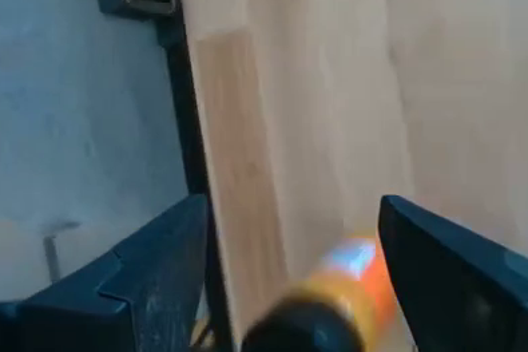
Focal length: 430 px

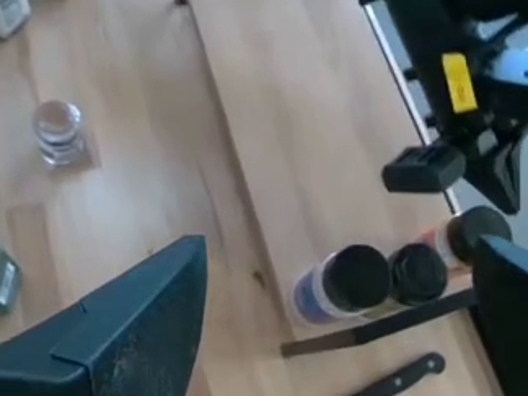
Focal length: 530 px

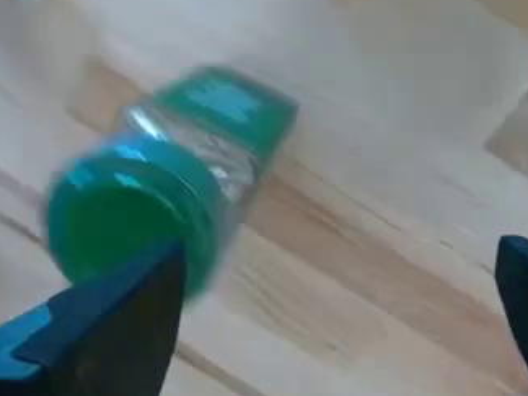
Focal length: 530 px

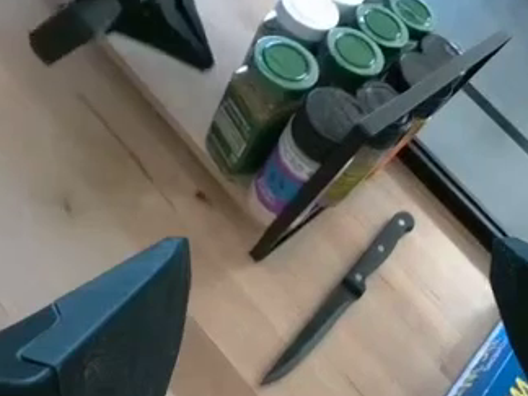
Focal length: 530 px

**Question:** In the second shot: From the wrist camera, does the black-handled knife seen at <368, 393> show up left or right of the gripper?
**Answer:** right

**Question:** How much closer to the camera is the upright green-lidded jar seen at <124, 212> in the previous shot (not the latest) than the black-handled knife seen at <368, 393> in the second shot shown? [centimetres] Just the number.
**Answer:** 35.2

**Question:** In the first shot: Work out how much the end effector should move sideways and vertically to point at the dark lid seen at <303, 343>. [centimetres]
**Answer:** right 0.7; down 7.1

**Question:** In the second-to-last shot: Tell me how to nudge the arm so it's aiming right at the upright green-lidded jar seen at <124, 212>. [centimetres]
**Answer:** left 5.0; up 0.2

